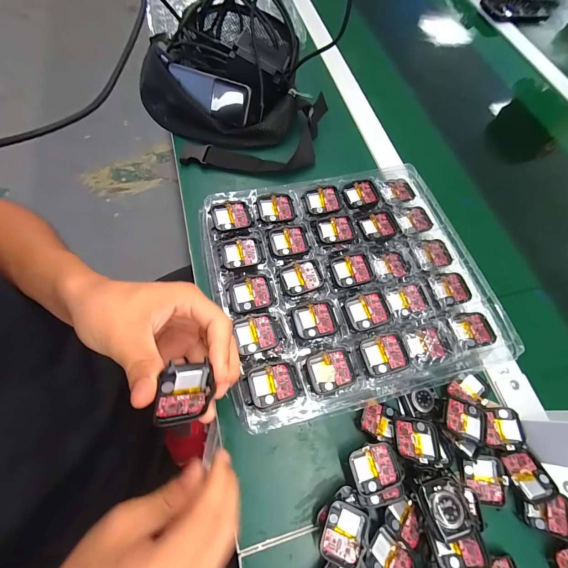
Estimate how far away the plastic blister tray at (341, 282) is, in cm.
33.9
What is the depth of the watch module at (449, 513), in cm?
24.8
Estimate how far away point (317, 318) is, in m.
0.294
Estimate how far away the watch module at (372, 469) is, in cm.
26.3
